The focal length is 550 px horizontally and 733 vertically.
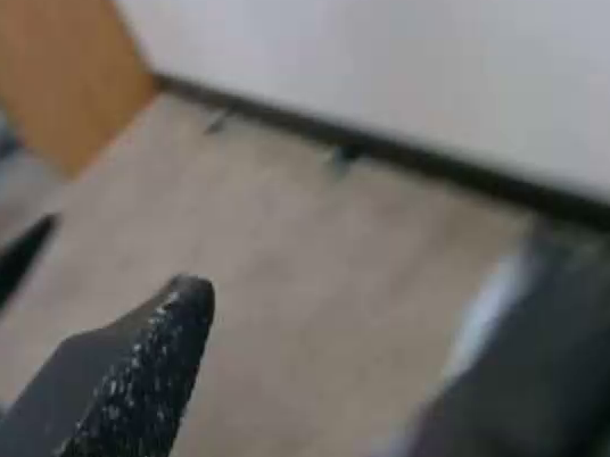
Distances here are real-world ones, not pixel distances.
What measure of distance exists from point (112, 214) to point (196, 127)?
256mm

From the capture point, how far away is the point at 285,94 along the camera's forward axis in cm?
107.2

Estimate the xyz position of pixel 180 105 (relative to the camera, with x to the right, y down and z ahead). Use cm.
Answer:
(-33.3, -25.0, 159.2)

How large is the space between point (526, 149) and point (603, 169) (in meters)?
0.099

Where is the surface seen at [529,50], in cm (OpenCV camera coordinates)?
(23.8, -14.3, 56.9)

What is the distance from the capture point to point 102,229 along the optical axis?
4.599ft

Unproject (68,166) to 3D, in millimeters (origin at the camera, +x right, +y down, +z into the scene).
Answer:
(-644, -125, 1653)

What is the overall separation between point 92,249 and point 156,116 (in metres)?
0.384

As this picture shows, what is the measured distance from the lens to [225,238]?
1112 mm

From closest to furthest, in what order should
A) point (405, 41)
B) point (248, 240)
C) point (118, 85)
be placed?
point (405, 41)
point (248, 240)
point (118, 85)

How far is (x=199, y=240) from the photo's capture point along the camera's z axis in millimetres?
1157

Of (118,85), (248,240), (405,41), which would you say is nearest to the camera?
(405,41)

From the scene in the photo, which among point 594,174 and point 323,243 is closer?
point 594,174

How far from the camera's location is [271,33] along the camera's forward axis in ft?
3.173

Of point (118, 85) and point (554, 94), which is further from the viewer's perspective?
point (118, 85)

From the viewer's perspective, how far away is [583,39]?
1.677 feet

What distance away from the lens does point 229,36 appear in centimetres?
110.4

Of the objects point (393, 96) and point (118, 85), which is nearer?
point (393, 96)

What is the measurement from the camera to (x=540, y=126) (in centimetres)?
61.8

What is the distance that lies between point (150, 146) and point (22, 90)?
1.080 ft

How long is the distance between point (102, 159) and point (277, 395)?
1.033m

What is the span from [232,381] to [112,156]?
91.2 cm

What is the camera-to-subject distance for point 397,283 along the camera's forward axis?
79.4 centimetres
